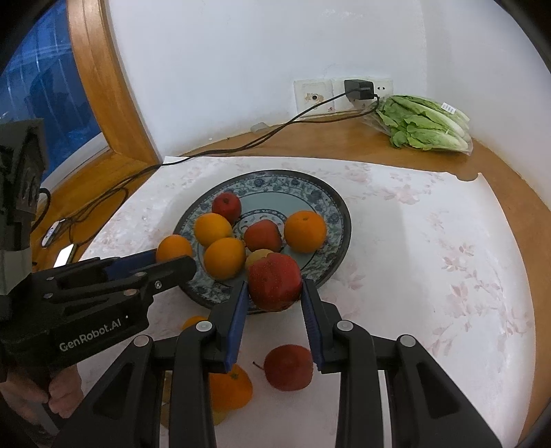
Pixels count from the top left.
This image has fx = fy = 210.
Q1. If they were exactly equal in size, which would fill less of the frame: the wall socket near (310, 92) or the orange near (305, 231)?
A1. the wall socket

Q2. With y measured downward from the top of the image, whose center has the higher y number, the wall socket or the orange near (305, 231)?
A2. the orange

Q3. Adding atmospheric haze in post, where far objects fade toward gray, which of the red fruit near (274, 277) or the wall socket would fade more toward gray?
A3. the wall socket

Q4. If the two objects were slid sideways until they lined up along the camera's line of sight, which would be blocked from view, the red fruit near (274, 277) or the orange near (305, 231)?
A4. the orange

